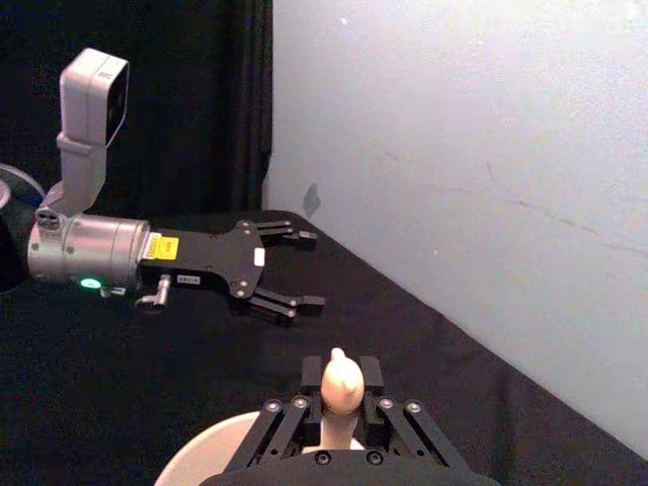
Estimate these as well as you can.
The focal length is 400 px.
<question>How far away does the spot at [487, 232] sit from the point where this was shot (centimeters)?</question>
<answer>Around 47.3 centimeters</answer>
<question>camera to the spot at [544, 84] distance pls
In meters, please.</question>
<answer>Around 0.394 meters</answer>
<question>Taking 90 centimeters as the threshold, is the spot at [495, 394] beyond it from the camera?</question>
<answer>No</answer>
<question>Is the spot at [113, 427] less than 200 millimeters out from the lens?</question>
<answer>No</answer>
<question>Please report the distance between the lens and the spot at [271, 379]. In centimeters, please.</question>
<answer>Around 40.2 centimeters</answer>
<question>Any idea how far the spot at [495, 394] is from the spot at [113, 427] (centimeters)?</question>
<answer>Around 35.8 centimeters</answer>
